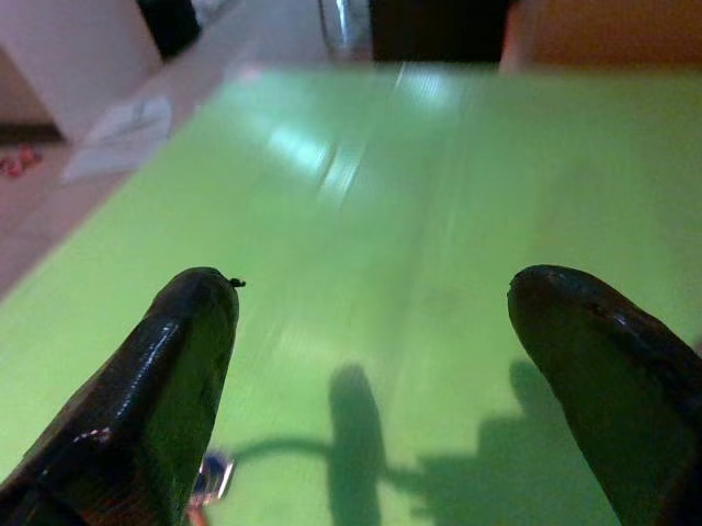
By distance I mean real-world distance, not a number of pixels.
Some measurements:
**Question:** how far between the point at (284, 179) and the point at (221, 216)
**Answer:** Best guess: 5.6 cm.

**Question:** In terms of distance to the camera, which is greater: the point at (221, 216) or the point at (389, 462)?
**Answer:** It's the point at (221, 216).

**Question:** Compute the depth of the point at (60, 312) in camera coordinates.
**Answer:** About 25.3 cm from the camera.

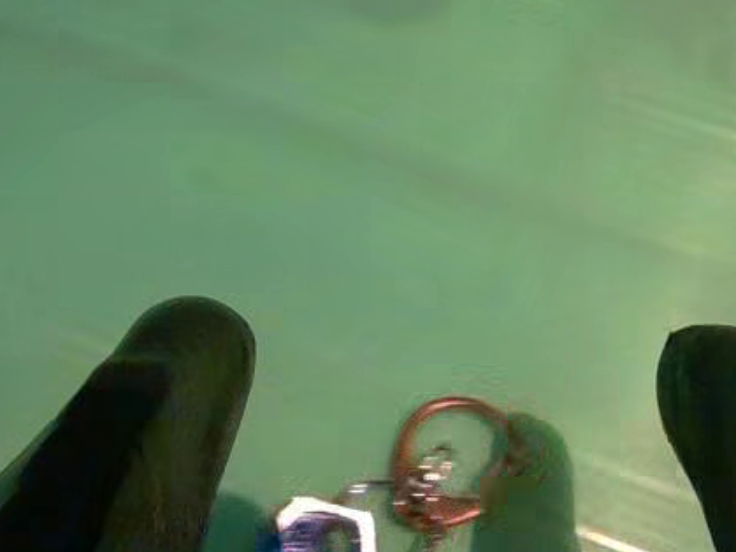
**Question:** how far between the point at (60, 83) and the point at (520, 190)
**Answer:** Best guess: 12.8 cm.

**Question:** Compute the depth of the point at (62, 355) in camera coordinates.
**Answer:** About 14.4 cm from the camera.

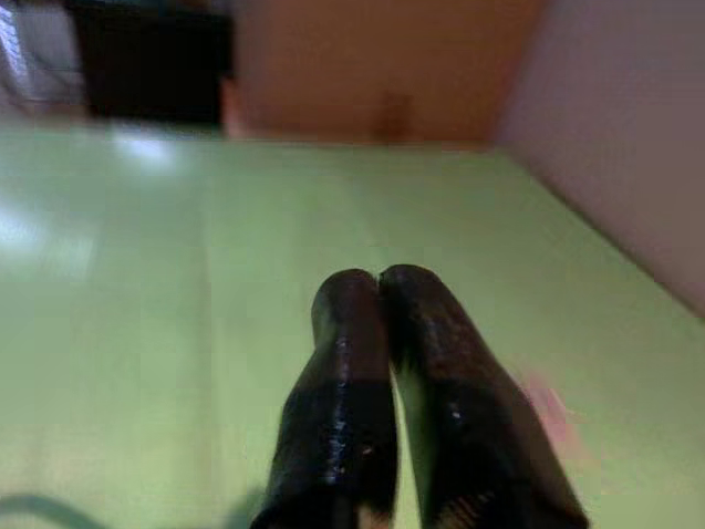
**Question:** how far between the point at (176, 417) and the point at (240, 336)
**Answer:** Best guess: 5.7 cm.

**Question:** Compute the depth of the point at (176, 417) in camera coordinates.
**Answer:** About 20.1 cm from the camera.

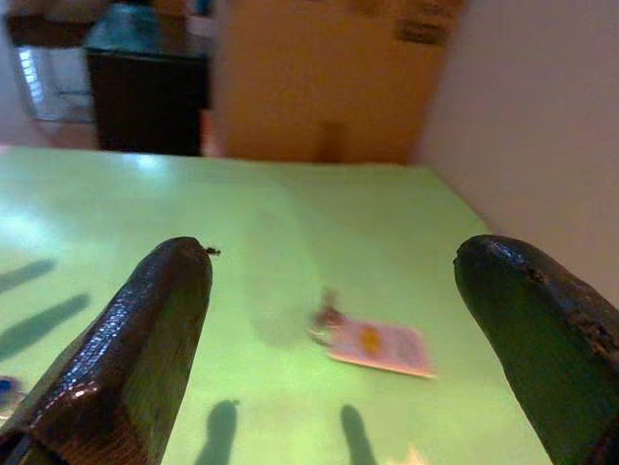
**Question:** how far between the point at (71, 349) and the point at (163, 73)
**Answer:** Best guess: 92.7 cm.

**Question:** Compute the depth of the point at (324, 325) in camera coordinates.
**Answer:** About 33.2 cm from the camera.

